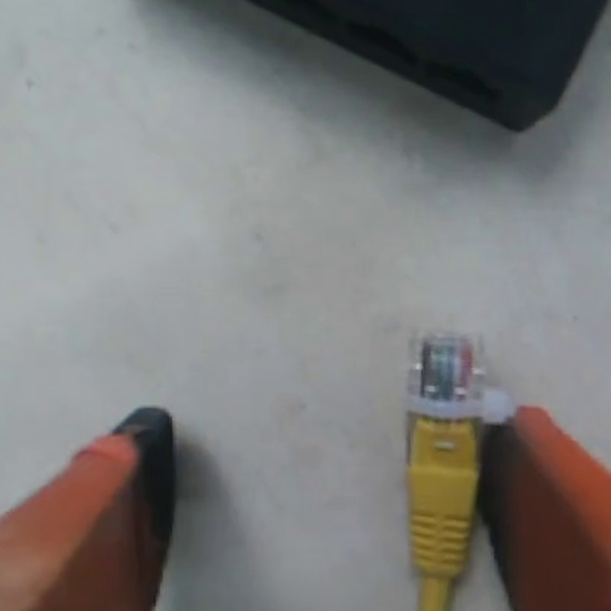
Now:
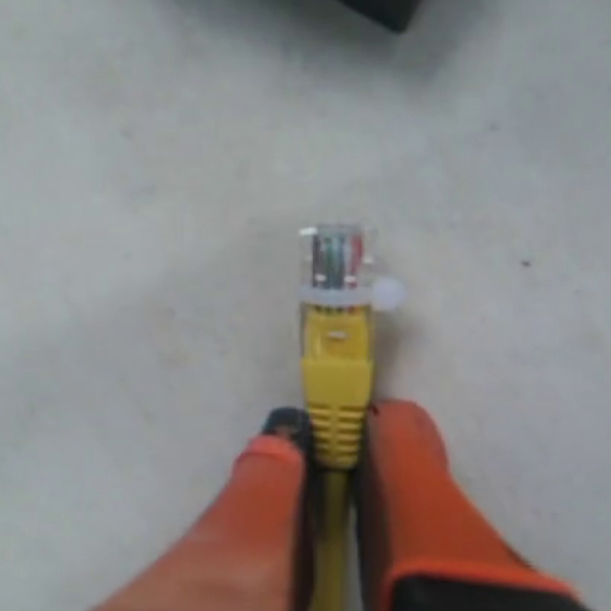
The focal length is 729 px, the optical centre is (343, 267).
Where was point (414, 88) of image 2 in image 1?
[534, 186]
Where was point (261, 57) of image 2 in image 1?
[384, 161]
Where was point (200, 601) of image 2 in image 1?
on the gripper
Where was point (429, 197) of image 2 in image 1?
[551, 292]
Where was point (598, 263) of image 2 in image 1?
out of view
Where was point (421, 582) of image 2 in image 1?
on the gripper
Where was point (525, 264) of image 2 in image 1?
out of view
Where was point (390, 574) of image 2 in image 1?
on the gripper
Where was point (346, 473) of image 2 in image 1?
on the gripper
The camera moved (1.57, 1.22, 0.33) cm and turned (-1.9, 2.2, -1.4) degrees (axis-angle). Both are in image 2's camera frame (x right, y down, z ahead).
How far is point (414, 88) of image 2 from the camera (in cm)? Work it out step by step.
Same point in image 1: (534, 186)
Lens distortion: small
Without the rotation = (534, 186) rotated by (1.9, -2.2, 1.4) degrees = (507, 167)
Disparity in x = 507 - 414 = 93 px
Pixels from centre = 507 - 343 = 164 px
Depth = (focal length * move right - pixels from centre * move ahead) / disparity = (729 * 1.57 - 164 * 0.33) / 93 = (1144.53 - 54.12) / 93 = 1090.41 / 93 = 11.7 cm
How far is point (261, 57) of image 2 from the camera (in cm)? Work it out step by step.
Same point in image 1: (384, 161)
Lens distortion: small
Without the rotation = (384, 161) rotated by (1.9, -2.2, 1.4) degrees = (359, 137)
Disparity in x = 359 - 261 = 98 px
Pixels from centre = 359 - 343 = 16 px
Depth = (focal length * move right - pixels from centre * move ahead) / disparity = (729 * 1.57 - 16 * 0.33) / 98 = (1144.53 - 5.28) / 98 = 1139.25 / 98 = 11.6 cm
